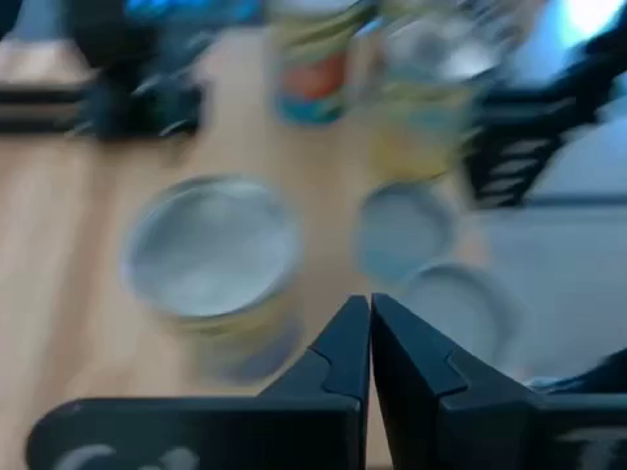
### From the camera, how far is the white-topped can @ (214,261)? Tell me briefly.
Its depth is about 27.3 centimeters.

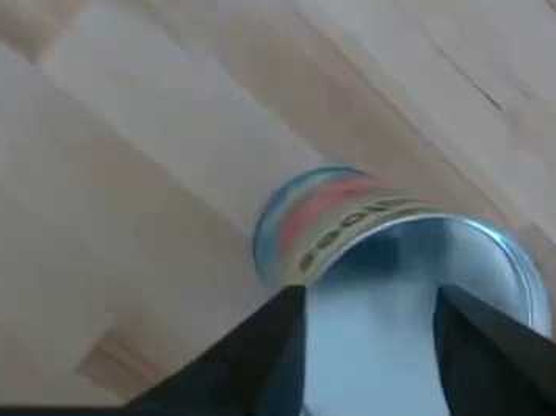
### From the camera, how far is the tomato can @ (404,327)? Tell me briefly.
Its depth is about 12.6 centimeters.

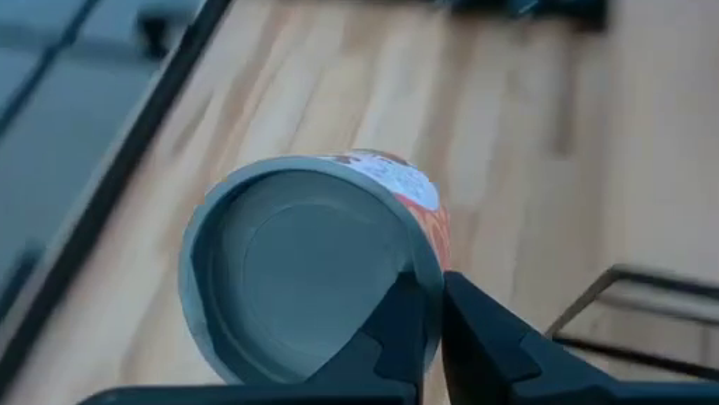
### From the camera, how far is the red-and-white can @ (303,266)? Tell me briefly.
Its depth is about 11.7 centimeters.

